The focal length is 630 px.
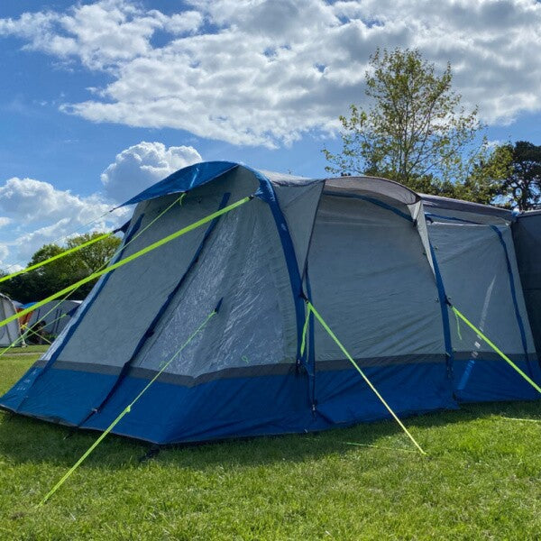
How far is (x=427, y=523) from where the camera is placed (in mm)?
3486

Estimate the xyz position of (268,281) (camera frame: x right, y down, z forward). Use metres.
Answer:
(-0.02, 0.10, 5.78)

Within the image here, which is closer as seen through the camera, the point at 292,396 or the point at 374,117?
the point at 292,396

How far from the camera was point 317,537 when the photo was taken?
10.8 ft

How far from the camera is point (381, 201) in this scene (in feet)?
22.5

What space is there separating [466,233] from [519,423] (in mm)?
2522

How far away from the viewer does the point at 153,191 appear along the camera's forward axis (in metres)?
6.66

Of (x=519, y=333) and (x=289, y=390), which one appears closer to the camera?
(x=289, y=390)

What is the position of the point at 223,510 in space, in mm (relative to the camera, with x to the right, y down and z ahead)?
(-274, 1391, 3646)

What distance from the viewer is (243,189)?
20.4 feet

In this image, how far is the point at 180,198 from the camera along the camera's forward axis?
21.4 feet

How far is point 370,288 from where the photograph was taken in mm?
6492

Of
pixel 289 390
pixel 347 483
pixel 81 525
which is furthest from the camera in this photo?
pixel 289 390

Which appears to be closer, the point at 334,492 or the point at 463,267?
the point at 334,492

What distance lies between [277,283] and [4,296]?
17.7 meters

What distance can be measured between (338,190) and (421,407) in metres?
2.33

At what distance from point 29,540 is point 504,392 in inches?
215

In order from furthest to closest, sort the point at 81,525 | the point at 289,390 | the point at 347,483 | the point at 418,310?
the point at 418,310
the point at 289,390
the point at 347,483
the point at 81,525

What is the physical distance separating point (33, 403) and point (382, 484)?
151 inches

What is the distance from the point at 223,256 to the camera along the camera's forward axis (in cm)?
596

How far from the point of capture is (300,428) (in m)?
5.47

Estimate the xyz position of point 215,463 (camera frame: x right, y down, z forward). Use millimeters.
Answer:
(-396, 1405, 4578)

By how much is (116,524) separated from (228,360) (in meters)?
2.06
